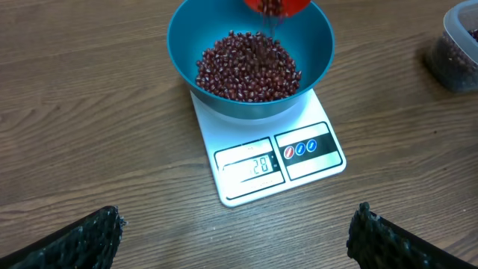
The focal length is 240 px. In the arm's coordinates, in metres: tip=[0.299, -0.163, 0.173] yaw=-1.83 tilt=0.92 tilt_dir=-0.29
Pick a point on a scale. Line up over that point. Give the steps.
Scale: pixel (299, 168)
Going straight down, the gripper lands at: (231, 242)
Offset right in the image ~ 0.075 m
Offset up in the image ~ 0.077 m
Image right, in the arm's axes = (cos(yaw), sin(yaw)) = (cos(-1.83), sin(-1.83)) = (-0.256, -0.967)
Image up, in the arm's axes = (-sin(yaw), cos(yaw)) = (0.967, -0.256)
Move = offset right * image right + offset up * image up = 0.075 * (-0.256, -0.967) + 0.077 * (0.967, -0.256) = (0.055, -0.092) m
Goal = tip + move = (0.299, -0.163) + (0.055, -0.092) = (0.354, -0.255) m
Distance to move = sqrt(0.055**2 + (-0.092)**2) = 0.107 m
Lined up before moving (within 0.02 m)? 0.107 >= 0.02, so no
